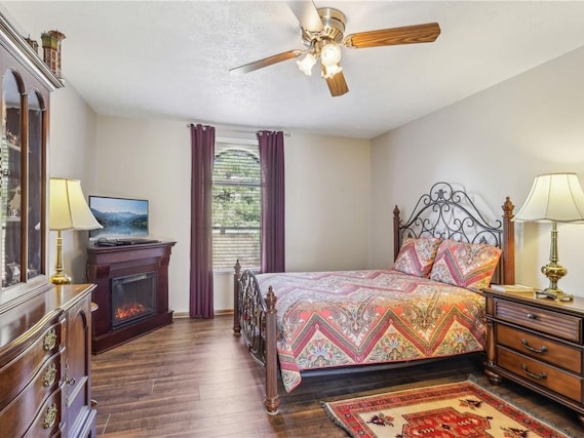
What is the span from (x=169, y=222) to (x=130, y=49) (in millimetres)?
2280

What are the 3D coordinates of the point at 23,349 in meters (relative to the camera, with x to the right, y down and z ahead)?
(-0.88, 0.43, 0.99)

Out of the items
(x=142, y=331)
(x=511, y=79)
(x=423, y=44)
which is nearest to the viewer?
(x=423, y=44)

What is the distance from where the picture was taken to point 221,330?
3.71 m

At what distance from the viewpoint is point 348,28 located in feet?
6.97

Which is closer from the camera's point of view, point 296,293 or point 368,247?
point 296,293

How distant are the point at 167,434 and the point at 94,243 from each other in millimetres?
2158

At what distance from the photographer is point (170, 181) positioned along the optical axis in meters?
4.16

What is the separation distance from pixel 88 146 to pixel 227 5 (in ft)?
8.56

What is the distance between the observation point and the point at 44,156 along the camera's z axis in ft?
5.23

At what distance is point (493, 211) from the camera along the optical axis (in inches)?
126

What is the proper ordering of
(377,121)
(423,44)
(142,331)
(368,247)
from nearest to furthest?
(423,44) → (142,331) → (377,121) → (368,247)

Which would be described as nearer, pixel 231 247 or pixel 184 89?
pixel 184 89

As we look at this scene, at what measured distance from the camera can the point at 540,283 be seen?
9.18ft

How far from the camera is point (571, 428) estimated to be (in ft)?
6.79

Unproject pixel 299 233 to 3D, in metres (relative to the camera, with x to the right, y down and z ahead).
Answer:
(0.10, 0.21, 4.73)

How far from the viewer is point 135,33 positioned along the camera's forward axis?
2.14 metres

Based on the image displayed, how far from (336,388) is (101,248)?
8.36ft

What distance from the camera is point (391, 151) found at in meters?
4.64

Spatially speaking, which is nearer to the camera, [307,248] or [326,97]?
[326,97]

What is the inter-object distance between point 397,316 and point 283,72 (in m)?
2.23

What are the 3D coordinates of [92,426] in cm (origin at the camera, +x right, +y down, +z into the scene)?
(-116, 120, 178)

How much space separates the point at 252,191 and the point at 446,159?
253cm
